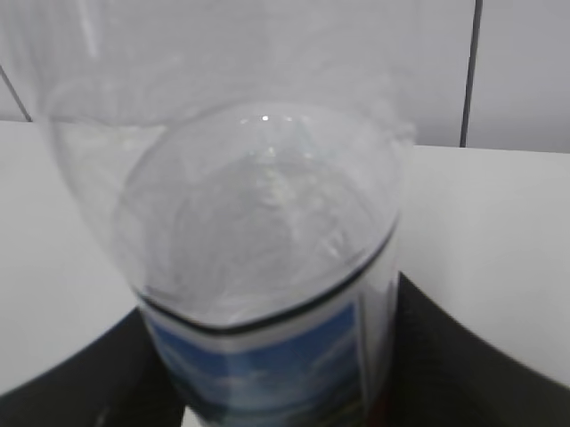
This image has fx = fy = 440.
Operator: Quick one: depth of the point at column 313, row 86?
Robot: 12.3 inches
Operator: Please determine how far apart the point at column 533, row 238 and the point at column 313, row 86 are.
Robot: 6.7 inches
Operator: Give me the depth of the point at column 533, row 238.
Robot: 9.0 inches
